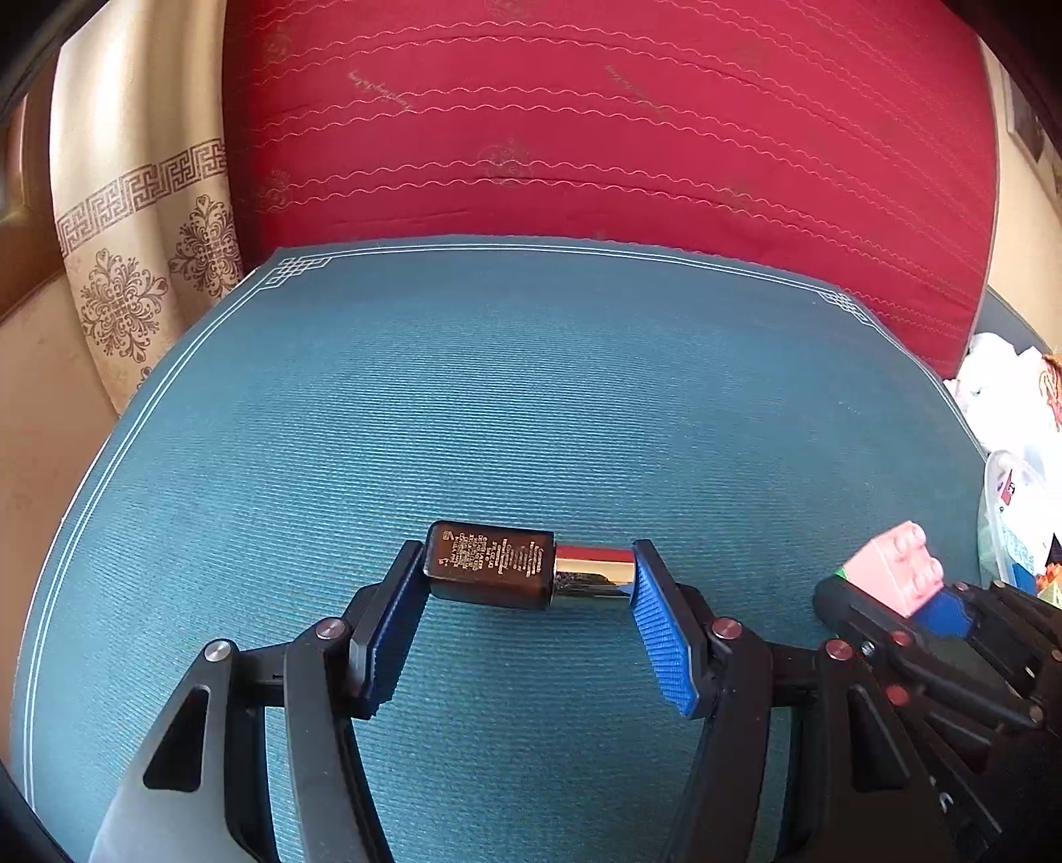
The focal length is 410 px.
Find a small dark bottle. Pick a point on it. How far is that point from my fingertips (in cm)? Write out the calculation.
Where the fingertips would meet: at (523, 550), depth ≈ 13.1 cm
Small dark bottle: at (492, 565), depth ≈ 10.4 cm
Forward = object depth − fingertip depth = 10.4 − 13.1 = -2.7 cm
Right of the fingertips ≈ -0.8 cm
Down from the fingertips ≈ -0.3 cm
Straight-line distance = √(forward² + right² + down²) = √((-2.7)² + (-0.8)² + (-0.3)²) = 2.8 cm
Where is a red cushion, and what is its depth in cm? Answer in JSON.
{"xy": [598, 133], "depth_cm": 38.8}
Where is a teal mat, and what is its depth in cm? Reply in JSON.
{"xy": [465, 372], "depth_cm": 22.9}
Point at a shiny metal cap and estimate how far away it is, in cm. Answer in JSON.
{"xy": [593, 575], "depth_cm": 10.4}
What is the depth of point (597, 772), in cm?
9.4
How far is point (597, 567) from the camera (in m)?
0.105
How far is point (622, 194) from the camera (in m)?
0.437
